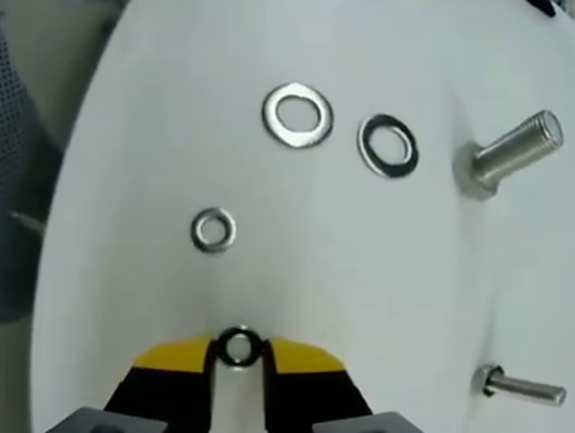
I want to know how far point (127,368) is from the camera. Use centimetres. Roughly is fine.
I'd say 11 cm.
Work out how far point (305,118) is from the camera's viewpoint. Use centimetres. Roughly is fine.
Approximately 15 cm.
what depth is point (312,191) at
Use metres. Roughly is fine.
0.14 m from the camera.
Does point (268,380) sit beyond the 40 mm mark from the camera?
Yes.
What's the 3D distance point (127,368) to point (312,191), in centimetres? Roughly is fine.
It's about 11 cm.
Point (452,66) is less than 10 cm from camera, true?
No.
